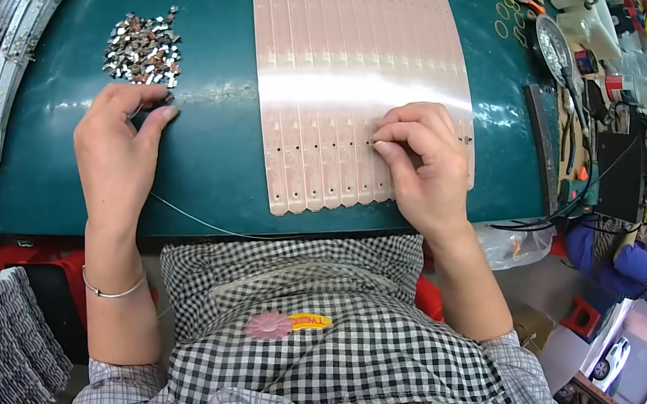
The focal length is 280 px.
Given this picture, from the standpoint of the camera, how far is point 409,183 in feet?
0.749

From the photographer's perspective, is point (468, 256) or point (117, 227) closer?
point (117, 227)

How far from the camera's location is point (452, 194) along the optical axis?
0.209 meters

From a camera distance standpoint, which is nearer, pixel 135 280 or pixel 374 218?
pixel 135 280

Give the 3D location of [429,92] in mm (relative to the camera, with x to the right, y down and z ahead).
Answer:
(116, -118, 273)

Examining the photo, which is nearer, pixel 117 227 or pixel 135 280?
pixel 117 227

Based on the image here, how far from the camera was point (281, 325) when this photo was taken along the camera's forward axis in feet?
0.698

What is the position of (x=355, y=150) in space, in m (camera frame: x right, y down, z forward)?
(0.031, -0.049, 0.266)

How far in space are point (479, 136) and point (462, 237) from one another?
151 mm

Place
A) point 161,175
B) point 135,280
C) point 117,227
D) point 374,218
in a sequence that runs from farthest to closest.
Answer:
point 374,218 → point 161,175 → point 135,280 → point 117,227

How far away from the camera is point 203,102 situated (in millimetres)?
230

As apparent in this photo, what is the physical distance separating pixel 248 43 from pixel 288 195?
15.2 centimetres

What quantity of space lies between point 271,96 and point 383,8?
164mm

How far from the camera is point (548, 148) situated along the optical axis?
1.077 ft

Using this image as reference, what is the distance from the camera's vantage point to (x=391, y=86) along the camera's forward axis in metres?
0.263

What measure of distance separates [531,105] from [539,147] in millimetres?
66

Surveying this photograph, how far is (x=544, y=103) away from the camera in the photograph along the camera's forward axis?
33.3cm

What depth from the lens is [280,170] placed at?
25.1 cm

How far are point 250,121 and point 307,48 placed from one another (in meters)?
0.090

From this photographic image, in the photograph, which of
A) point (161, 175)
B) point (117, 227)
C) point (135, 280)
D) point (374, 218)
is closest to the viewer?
point (117, 227)

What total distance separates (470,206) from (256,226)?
254mm

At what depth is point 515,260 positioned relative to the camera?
55.4 centimetres

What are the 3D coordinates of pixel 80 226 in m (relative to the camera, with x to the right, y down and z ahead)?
(-0.205, 0.020, 0.170)
